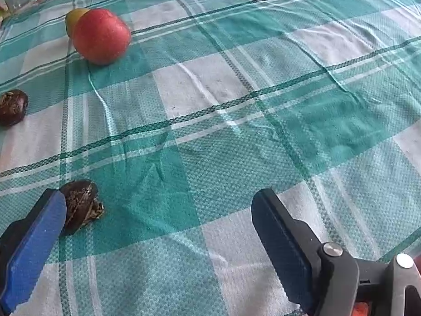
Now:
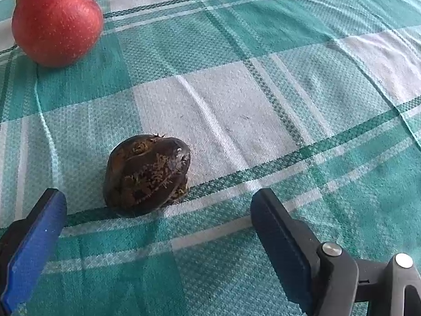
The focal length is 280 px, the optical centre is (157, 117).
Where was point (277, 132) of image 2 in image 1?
[237, 86]
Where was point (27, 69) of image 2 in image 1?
[81, 68]
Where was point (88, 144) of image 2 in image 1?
[127, 101]
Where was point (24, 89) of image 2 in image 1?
[81, 79]
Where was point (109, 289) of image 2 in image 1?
[141, 167]
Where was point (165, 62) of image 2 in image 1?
[171, 57]
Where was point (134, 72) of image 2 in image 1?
[152, 64]
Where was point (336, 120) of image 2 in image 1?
[277, 78]
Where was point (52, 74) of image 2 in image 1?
[99, 69]
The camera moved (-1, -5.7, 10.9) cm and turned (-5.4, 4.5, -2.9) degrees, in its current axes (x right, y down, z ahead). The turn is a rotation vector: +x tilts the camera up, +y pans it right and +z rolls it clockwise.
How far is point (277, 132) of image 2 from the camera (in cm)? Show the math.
Match in image 1: (237, 86)
Lens distortion: too large to triangulate
Depth ≈ 14.2 cm
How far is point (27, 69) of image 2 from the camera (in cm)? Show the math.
Match in image 1: (81, 68)
Lens distortion: too large to triangulate
Depth ≈ 20.7 cm
